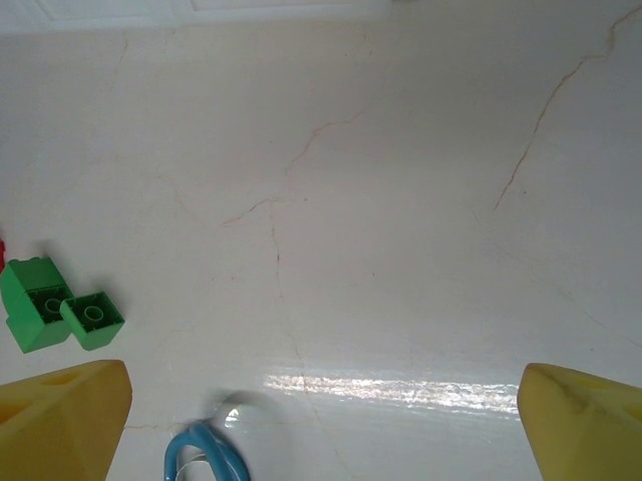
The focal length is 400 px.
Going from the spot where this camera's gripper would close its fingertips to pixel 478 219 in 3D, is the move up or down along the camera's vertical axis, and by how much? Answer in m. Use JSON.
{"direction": "up", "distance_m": 0.044}

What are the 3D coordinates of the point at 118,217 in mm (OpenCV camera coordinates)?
(-148, -17, 290)

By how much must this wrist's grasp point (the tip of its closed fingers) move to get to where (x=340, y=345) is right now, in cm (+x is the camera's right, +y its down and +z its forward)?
(1.1, 2.6, 13.1)

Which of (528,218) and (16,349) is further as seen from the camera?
(16,349)

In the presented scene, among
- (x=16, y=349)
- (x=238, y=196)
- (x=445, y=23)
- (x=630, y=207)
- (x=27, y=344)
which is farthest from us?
(x=16, y=349)

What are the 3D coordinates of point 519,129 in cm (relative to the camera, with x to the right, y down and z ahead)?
(9.2, -5.1, 18.1)

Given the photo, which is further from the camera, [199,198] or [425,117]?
[199,198]

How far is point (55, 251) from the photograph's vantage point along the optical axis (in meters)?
0.32

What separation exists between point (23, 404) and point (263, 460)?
21.5cm

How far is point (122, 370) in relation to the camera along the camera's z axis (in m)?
0.09

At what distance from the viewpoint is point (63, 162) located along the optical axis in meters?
0.31

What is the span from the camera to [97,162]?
294 mm

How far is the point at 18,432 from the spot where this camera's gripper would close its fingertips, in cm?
5.9

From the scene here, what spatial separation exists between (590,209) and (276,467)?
0.23m

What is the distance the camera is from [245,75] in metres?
0.24

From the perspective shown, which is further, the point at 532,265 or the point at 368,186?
the point at 368,186

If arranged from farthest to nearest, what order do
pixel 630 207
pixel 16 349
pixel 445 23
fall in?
1. pixel 16 349
2. pixel 445 23
3. pixel 630 207

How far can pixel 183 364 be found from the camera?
27.4 centimetres

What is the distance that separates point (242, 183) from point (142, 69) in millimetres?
114

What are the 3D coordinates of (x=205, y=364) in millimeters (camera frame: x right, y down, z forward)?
(-77, 84, 266)

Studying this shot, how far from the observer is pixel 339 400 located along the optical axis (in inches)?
8.96

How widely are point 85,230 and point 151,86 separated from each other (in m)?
0.12

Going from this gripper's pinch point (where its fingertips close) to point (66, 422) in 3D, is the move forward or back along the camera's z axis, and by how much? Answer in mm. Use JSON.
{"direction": "back", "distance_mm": 21}

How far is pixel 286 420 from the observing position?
0.799 feet

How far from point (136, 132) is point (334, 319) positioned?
19.0 centimetres

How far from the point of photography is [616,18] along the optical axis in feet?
0.54

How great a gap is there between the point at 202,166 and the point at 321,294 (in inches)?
4.47
